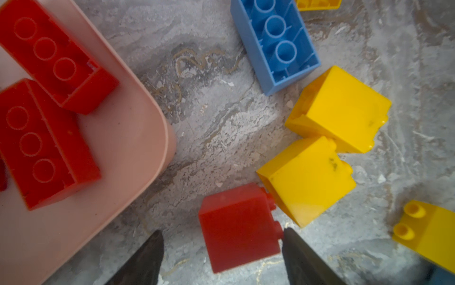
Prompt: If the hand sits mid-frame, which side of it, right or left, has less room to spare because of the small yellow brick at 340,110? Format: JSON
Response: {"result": "right"}

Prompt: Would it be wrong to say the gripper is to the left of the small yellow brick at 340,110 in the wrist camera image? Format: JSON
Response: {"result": "no"}

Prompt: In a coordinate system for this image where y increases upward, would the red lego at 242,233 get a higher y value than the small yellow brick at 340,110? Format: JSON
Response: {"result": "no"}

